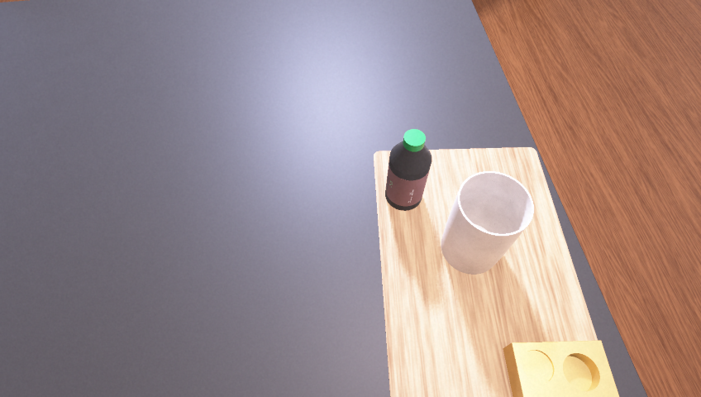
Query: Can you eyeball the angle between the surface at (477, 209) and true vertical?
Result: 2°.
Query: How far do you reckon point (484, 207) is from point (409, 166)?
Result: 13.6 cm.
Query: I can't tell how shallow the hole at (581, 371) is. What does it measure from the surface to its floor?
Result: 2.1 cm.
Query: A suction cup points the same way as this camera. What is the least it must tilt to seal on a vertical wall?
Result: 59°.
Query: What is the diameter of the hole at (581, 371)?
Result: 4.5 cm.
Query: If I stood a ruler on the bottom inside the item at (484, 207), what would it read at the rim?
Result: 13.8 cm.
